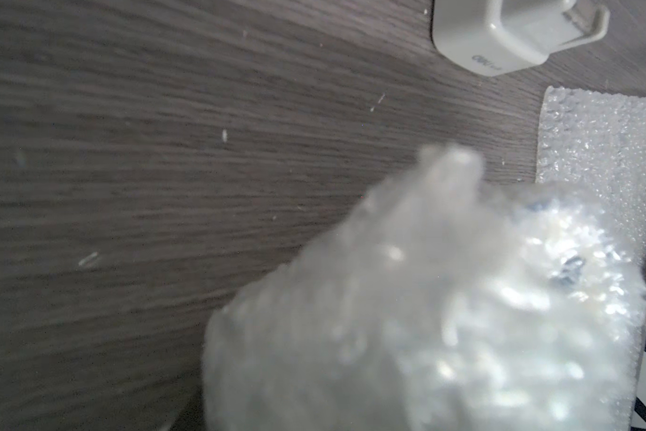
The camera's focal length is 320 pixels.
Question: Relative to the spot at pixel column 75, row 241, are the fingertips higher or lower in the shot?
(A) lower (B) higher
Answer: A

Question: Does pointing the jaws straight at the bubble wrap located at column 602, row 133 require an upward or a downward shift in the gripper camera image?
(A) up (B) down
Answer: A

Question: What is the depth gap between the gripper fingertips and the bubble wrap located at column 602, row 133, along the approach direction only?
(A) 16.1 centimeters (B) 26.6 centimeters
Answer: A

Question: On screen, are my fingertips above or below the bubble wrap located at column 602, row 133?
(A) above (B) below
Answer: B

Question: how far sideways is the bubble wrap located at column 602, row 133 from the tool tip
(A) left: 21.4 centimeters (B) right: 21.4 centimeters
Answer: B

